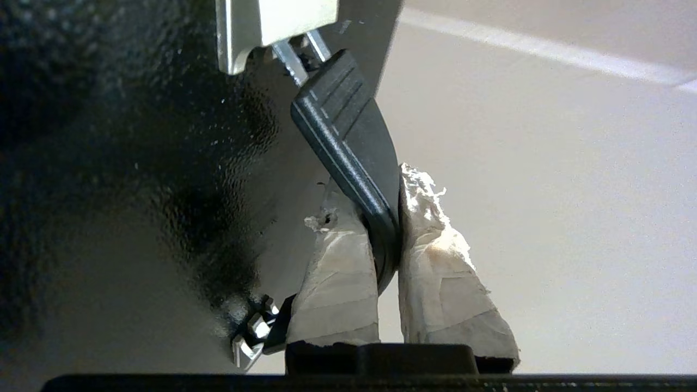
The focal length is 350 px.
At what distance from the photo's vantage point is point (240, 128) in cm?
11.0
